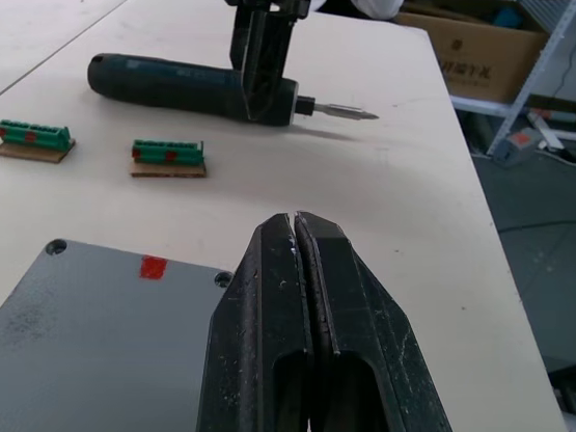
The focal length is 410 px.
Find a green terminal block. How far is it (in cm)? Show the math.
Pixel: (147, 152)
Edges: (132, 152), (202, 153)
Size in the image = √((202 − 132)² + (153 − 152)²) = 70 px
Physical size ≈ 4.6 cm
Depth = focal length × physical size / size in the image = 410 × 4.6 / 70 = 26.9 cm
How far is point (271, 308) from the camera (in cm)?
6.2
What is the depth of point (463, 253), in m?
0.25
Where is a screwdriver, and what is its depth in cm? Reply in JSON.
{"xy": [155, 82], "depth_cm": 31.8}
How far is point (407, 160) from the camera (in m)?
0.32
